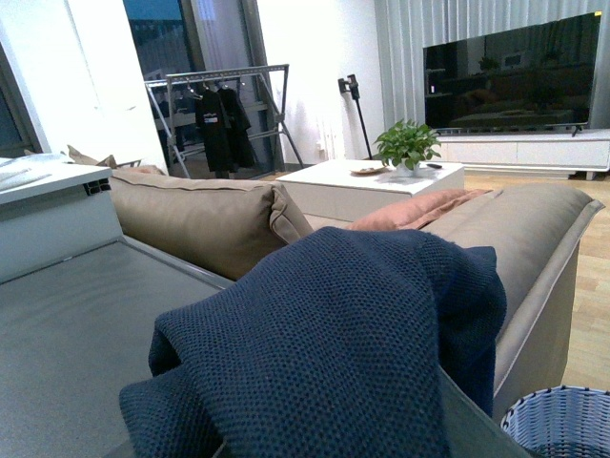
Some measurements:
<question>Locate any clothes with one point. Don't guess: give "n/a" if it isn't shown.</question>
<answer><324, 354></answer>
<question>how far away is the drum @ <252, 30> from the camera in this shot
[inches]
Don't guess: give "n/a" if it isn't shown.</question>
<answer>n/a</answer>
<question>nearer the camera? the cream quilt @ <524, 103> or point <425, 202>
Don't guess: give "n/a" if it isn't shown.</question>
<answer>n/a</answer>
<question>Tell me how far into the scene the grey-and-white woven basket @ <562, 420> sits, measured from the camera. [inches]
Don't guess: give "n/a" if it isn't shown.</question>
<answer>~30.3 inches</answer>
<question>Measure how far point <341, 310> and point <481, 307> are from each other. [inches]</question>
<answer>~2.1 inches</answer>
